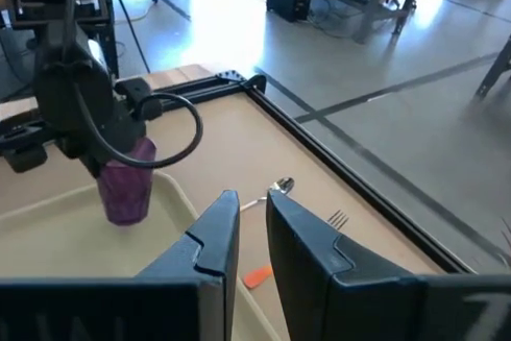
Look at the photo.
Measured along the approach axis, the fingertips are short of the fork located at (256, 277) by 31.3 centimetres.
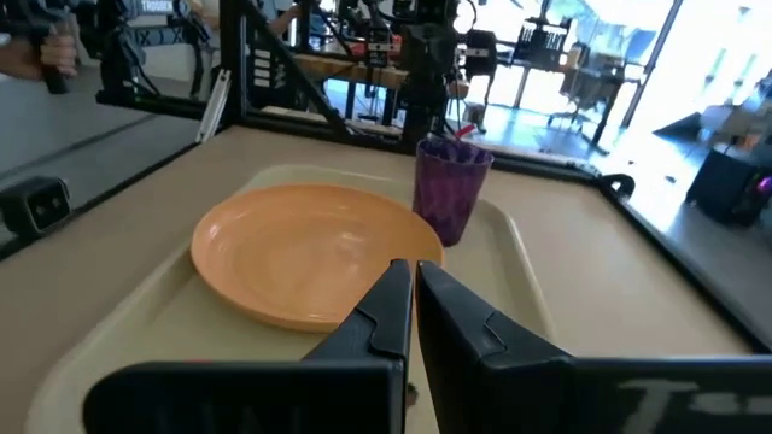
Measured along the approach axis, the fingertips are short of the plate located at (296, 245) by 31.1 centimetres.
